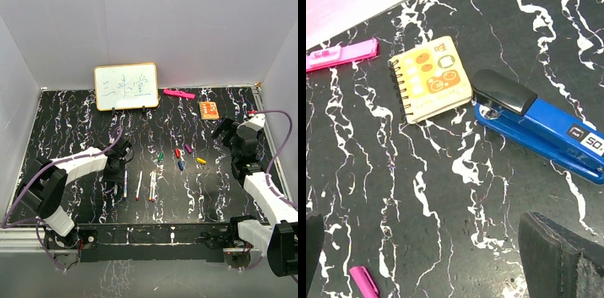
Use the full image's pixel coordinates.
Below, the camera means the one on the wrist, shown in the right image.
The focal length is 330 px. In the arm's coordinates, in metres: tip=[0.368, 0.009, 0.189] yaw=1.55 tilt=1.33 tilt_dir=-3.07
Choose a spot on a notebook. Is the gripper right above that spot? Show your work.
Notebook: pixel (431, 88)
Where the gripper would land: (492, 275)
Offset right in the image: about -0.051 m
Offset up in the image: about 0.212 m
Image right, in the arm's axes = (cos(yaw), sin(yaw)) = (cos(1.55), sin(1.55)) = (0.021, 1.000)
Image up, in the arm's axes = (-sin(yaw), cos(yaw)) = (-1.000, 0.021)
Move = offset right * image right + offset up * image up = -0.051 * (0.021, 1.000) + 0.212 * (-1.000, 0.021) = (-0.213, -0.047) m
Target = tip + move = (0.368, 0.009) + (-0.213, -0.047) = (0.155, -0.038) m
Distance to move = sqrt((-0.213)^2 + (-0.047)^2) = 0.218 m
Lined up (within 0.02 m)? 0.218 >= 0.02, so no
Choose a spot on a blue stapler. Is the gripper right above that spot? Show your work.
Blue stapler: pixel (547, 136)
Where the gripper would land: (492, 275)
Offset right in the image: about 0.065 m
Offset up in the image: about 0.111 m
Image right, in the arm's axes = (cos(yaw), sin(yaw)) = (cos(1.55), sin(1.55)) = (0.021, 1.000)
Image up, in the arm's axes = (-sin(yaw), cos(yaw)) = (-1.000, 0.021)
Move = offset right * image right + offset up * image up = 0.065 * (0.021, 1.000) + 0.111 * (-1.000, 0.021) = (-0.110, 0.067) m
Target = tip + move = (0.368, 0.009) + (-0.110, 0.067) = (0.258, 0.076) m
Distance to move = sqrt((-0.110)^2 + 0.067^2) = 0.129 m
Lined up (within 0.02 m)? 0.129 >= 0.02, so no
